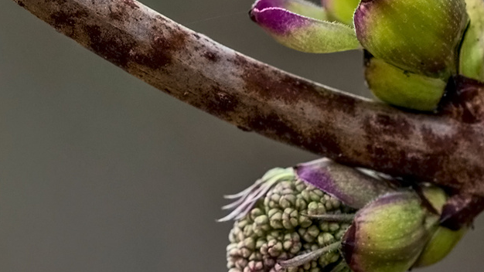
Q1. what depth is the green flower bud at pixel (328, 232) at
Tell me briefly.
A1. Roughly 9.4 centimetres.

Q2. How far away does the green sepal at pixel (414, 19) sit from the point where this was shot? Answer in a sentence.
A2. That's 8.8 centimetres.

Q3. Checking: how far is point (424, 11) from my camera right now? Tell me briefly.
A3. About 8.8 centimetres from the camera.

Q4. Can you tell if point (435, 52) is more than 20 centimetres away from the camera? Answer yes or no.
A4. No

